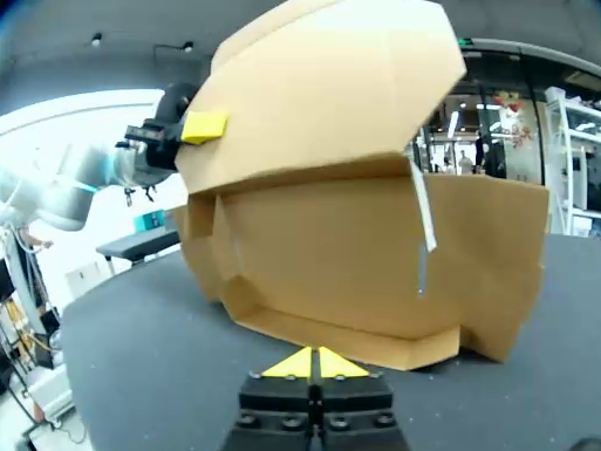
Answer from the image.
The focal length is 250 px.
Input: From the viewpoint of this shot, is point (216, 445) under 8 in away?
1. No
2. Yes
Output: 2
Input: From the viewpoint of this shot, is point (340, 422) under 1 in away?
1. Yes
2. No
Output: 2
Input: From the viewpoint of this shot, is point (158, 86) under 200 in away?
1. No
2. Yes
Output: 2
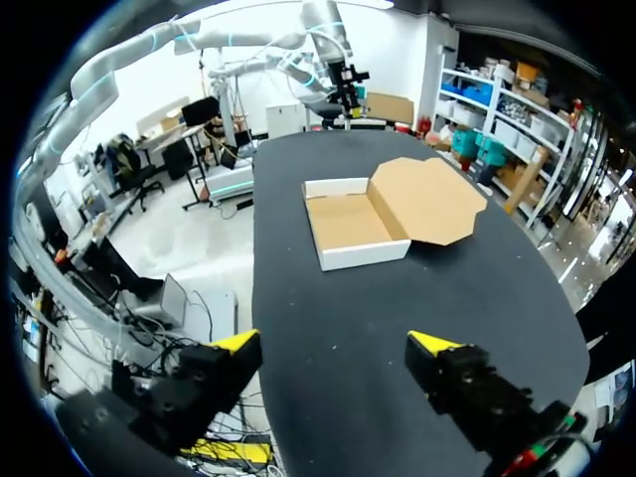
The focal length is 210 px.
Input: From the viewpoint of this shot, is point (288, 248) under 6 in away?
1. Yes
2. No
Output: 2
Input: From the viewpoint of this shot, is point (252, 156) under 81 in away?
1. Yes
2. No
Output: 1
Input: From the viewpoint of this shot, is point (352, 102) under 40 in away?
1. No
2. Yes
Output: 2
